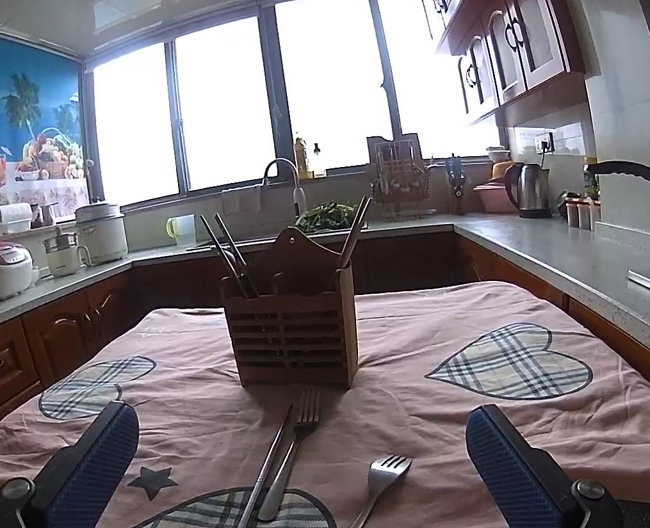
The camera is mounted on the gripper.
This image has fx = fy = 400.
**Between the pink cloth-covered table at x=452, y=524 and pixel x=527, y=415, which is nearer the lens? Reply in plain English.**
The pink cloth-covered table at x=452, y=524, I think.

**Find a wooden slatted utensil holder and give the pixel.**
x=295, y=335

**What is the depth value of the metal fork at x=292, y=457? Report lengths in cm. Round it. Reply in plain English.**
Looks like 32 cm.

